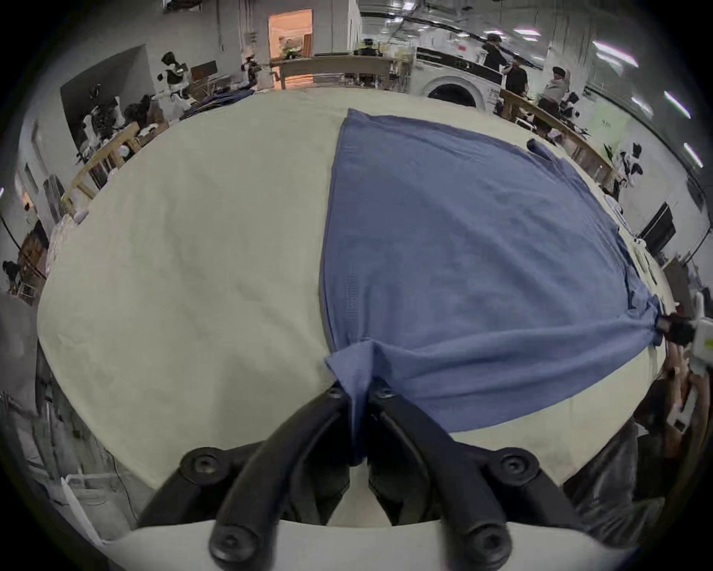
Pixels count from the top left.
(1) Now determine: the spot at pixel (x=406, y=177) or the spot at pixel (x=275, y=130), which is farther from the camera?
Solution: the spot at pixel (x=275, y=130)
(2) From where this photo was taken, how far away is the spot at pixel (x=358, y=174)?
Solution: 21.1 centimetres
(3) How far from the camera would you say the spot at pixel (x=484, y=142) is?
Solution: 28.9 centimetres
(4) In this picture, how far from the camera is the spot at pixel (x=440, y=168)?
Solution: 23.1 centimetres
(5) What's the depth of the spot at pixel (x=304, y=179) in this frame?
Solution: 20.0 centimetres
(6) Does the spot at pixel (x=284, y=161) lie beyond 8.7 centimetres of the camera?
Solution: yes
